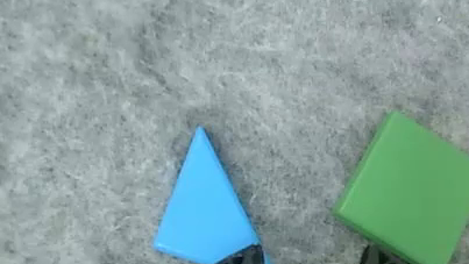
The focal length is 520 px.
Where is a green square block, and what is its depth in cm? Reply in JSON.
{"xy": [413, 191], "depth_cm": 15.0}
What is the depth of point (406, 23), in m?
0.168
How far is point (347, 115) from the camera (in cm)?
15.9
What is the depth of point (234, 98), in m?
0.151
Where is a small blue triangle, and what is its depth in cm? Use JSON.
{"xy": [204, 226], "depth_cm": 13.7}
